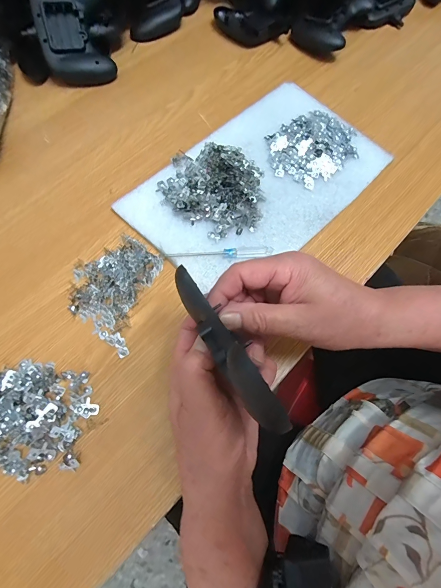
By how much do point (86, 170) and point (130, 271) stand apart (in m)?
0.162

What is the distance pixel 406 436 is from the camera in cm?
27.5

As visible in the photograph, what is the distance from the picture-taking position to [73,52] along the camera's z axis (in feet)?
1.321

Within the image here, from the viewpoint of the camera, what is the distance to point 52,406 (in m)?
0.275

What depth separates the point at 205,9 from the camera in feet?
1.608

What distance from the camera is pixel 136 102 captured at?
0.416m

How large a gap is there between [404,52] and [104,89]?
47.9cm

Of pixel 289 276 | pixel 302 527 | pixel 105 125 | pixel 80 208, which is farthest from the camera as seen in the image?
pixel 105 125

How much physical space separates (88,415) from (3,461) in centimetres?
7.7

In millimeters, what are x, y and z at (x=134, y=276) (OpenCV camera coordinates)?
(-90, -18, 314)

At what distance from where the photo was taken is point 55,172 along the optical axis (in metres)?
0.375

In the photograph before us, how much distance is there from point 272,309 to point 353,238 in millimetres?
197

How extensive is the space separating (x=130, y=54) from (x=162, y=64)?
5.5cm

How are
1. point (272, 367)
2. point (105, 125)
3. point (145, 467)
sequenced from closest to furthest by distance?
point (272, 367)
point (145, 467)
point (105, 125)

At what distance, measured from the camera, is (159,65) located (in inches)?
17.26

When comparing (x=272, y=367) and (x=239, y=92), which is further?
(x=239, y=92)

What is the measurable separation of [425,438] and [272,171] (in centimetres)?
32.5

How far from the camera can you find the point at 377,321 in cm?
21.8

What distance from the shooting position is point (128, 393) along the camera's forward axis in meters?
0.286

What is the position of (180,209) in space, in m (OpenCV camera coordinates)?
(-0.046, -0.096, 0.340)

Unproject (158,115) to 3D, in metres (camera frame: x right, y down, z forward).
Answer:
(-0.086, -0.245, 0.411)

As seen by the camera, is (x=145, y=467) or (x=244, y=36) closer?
(x=145, y=467)

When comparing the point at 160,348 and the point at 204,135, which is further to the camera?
the point at 204,135
